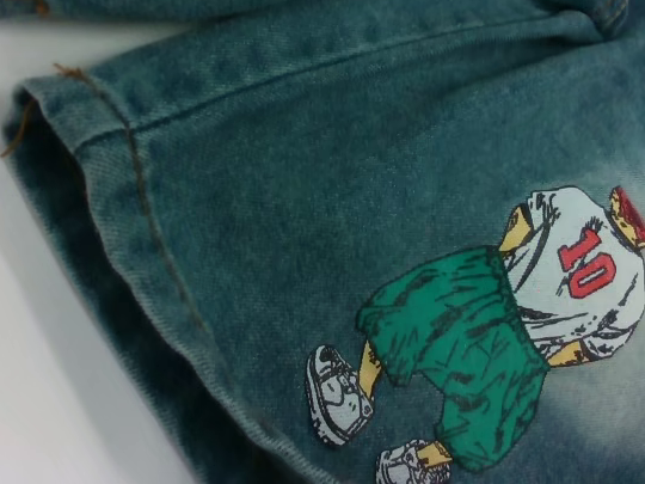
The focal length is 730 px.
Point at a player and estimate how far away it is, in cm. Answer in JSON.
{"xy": [511, 329], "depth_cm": 23.5}
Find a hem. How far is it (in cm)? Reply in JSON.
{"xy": [118, 161], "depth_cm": 18.1}
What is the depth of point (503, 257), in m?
0.241
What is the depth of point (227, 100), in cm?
20.5
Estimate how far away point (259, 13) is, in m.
0.219
